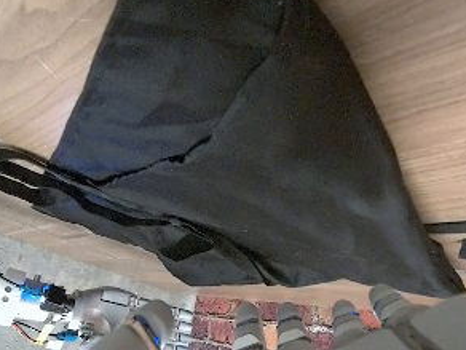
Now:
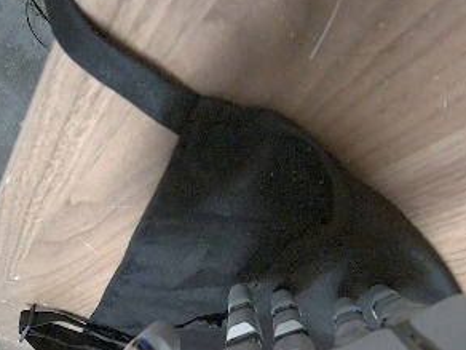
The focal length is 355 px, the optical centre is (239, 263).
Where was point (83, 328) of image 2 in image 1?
[44, 169]
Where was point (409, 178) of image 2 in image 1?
[360, 8]
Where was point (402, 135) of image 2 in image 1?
out of view
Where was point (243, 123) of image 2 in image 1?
out of view
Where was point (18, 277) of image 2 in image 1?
out of view
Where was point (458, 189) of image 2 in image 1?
[402, 24]
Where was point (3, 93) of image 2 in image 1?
out of view
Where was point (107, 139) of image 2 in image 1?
out of view
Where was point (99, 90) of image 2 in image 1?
out of view
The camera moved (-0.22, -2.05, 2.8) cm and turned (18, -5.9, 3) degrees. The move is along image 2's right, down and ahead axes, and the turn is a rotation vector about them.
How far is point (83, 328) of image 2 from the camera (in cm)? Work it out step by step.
Match in image 1: (44, 169)
Lens distortion: small, but non-square pixels can throw off triangulation
Estimated depth ≈ 37.3 cm
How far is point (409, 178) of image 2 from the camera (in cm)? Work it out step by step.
Match in image 1: (360, 8)
Lens distortion: small, but non-square pixels can throw off triangulation
Estimated depth ≈ 13.5 cm
